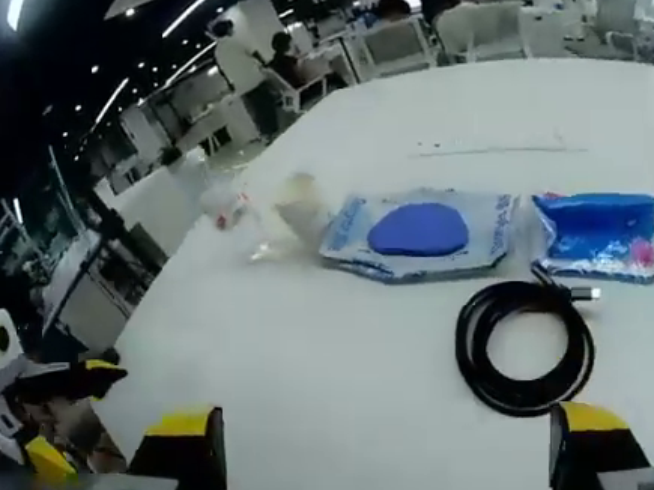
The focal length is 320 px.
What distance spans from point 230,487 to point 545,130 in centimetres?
60.6

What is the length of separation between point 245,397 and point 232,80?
12.109 ft

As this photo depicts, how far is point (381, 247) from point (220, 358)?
0.22m

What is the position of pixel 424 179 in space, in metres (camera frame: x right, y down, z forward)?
(0.130, -0.091, 0.411)

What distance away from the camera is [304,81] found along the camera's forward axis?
8.888 feet

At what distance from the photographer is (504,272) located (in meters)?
0.25

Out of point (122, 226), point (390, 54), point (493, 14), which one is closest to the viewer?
point (122, 226)

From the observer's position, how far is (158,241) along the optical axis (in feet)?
6.18

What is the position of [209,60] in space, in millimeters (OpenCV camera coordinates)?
(-2034, -3004, 4336)

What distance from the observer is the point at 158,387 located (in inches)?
14.08

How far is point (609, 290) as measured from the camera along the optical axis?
0.603 ft

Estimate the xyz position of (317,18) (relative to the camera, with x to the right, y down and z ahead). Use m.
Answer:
(-0.230, -2.563, 2.948)

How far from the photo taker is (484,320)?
217 millimetres

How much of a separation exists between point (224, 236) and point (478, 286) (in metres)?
0.45

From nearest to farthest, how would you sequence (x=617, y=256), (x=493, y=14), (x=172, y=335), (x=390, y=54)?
(x=617, y=256) → (x=172, y=335) → (x=493, y=14) → (x=390, y=54)

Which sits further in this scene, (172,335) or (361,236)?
(172,335)

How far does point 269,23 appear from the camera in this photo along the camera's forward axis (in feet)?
11.07

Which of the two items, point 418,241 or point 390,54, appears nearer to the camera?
point 418,241

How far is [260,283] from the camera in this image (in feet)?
1.33

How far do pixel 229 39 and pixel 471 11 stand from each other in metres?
2.53

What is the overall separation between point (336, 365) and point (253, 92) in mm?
3755

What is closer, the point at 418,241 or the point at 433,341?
the point at 433,341

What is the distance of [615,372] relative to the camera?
0.14m
